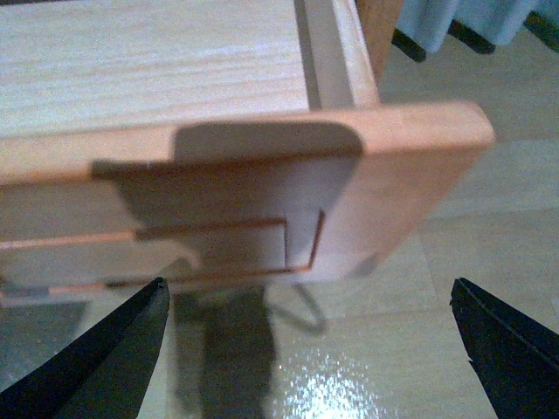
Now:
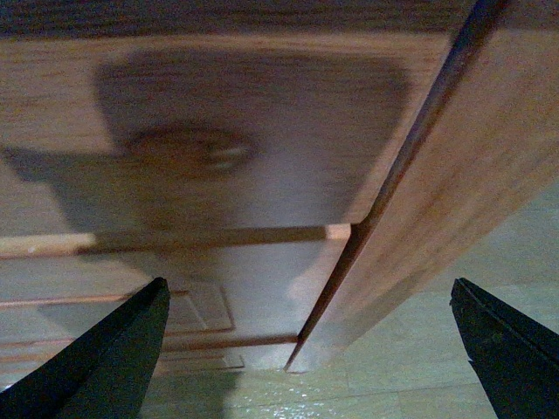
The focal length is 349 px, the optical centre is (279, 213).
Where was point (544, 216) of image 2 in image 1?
out of view
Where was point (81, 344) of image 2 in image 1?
on the gripper
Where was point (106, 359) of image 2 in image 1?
on the gripper
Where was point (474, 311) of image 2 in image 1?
on the gripper
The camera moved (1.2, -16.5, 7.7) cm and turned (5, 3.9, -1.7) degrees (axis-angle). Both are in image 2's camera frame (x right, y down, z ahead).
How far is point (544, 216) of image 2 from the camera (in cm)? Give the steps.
Same point in image 1: out of view, so can't triangulate
Depth ≈ 58.7 cm
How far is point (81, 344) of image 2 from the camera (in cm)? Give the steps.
Same point in image 1: it moves with the camera, so can't triangulate
Depth ≈ 7.2 cm
